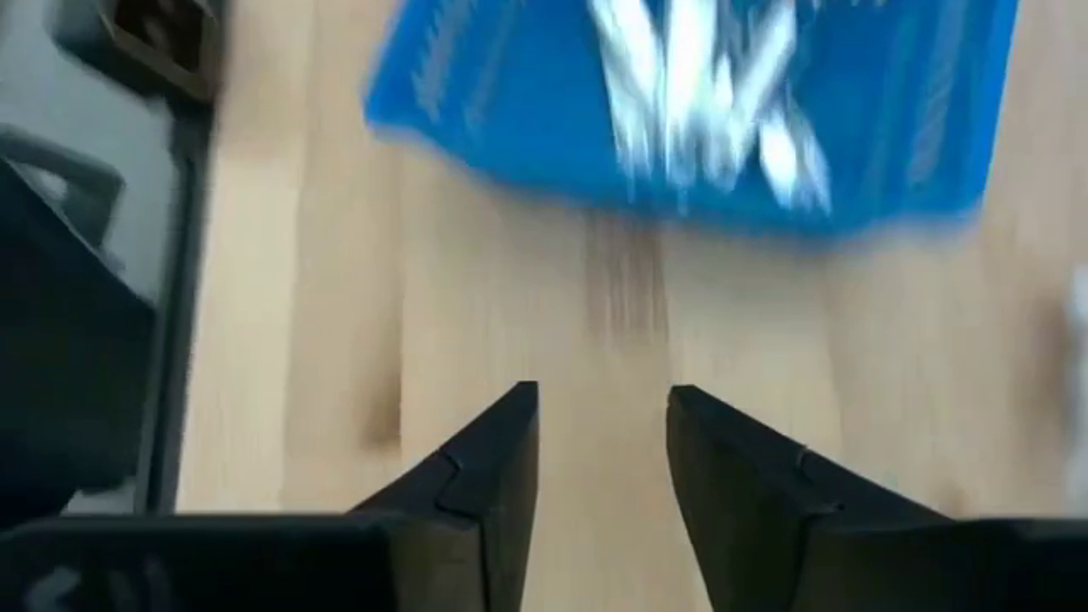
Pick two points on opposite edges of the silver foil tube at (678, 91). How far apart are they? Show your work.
Real size ≈ 1.4 cm
Edge pixels: (662, 91), (706, 93)
Apparent size = √((706 - 662)² + (93 - 91)²) = 44 px
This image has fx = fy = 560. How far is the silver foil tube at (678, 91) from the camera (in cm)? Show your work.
Distance from the camera = focal length × real size / apparent size = 560 × 1.4 / 44 = 17.8 cm
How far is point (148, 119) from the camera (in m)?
0.248
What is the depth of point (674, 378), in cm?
17.7
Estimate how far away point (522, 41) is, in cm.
21.0
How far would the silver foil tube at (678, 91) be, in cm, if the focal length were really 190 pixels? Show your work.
Distance from the camera = focal length × real size / apparent size = 190 × 1.4 / 44 = 6.0 cm
